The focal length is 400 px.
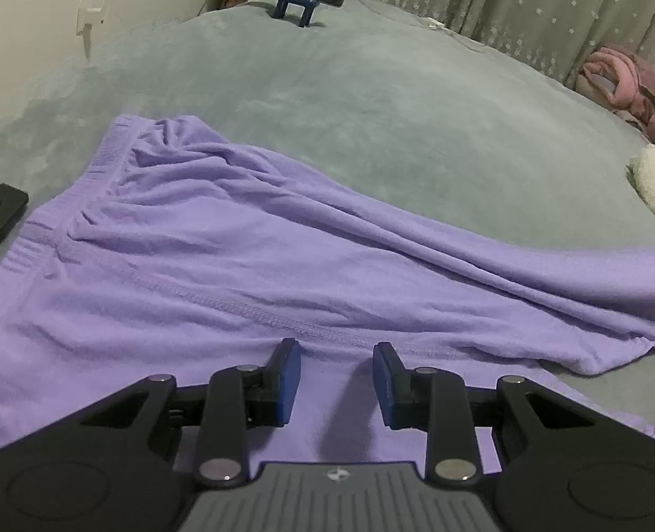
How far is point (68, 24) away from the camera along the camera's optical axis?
828 millimetres

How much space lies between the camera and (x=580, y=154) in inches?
21.37

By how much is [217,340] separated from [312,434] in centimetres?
5.1

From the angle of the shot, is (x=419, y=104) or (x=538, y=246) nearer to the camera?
(x=538, y=246)

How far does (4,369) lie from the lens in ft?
0.348

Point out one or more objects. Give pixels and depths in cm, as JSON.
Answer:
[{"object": "grey bed", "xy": [387, 101], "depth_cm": 40.9}, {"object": "stand", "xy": [298, 0], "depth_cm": 60.6}]

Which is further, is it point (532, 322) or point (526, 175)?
point (526, 175)

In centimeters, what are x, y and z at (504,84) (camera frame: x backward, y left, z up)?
(-72.6, -37.3, 38.3)

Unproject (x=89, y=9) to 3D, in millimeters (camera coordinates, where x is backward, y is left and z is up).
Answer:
(-864, 726, 767)

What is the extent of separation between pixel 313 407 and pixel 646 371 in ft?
0.826

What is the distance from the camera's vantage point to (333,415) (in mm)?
146

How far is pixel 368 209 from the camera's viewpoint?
0.225m

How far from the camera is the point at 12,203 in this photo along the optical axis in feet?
0.491

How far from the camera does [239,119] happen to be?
0.911 feet

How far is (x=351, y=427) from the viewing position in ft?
0.474

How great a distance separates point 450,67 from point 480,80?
63mm

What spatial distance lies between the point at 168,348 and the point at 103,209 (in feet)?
0.256

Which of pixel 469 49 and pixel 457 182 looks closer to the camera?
pixel 457 182
